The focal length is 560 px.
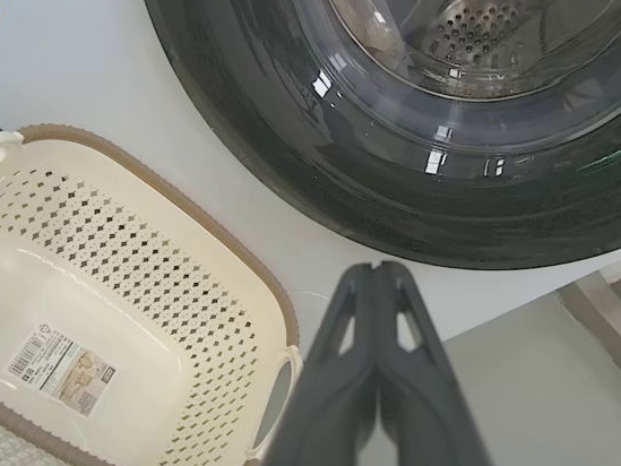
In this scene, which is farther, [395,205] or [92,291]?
[92,291]

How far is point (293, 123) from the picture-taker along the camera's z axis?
1.364 ft

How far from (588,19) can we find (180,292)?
426 millimetres

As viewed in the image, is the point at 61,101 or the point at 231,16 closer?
the point at 231,16

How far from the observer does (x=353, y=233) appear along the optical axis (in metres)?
0.45

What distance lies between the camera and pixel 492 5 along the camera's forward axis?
14.94 inches

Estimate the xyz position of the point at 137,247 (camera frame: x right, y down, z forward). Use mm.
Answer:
(-155, 12, 528)

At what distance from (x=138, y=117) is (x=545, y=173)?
342 millimetres

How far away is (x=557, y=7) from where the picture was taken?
364 mm

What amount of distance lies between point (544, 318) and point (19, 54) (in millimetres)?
1205

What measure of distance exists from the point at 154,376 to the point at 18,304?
134 mm

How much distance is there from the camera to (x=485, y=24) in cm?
38.9

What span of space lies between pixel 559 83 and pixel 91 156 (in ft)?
1.24

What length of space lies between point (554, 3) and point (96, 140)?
370 mm

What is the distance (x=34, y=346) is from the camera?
0.49 metres

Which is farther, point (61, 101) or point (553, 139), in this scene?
point (61, 101)

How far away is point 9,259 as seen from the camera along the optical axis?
51.3 centimetres

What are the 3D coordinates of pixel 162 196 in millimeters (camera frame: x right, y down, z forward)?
(-126, -32, 492)

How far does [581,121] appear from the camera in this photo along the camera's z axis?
1.257 ft

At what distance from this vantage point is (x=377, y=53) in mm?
422

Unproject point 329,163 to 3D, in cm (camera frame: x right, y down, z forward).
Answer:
(1.5, -5.4, 42.6)
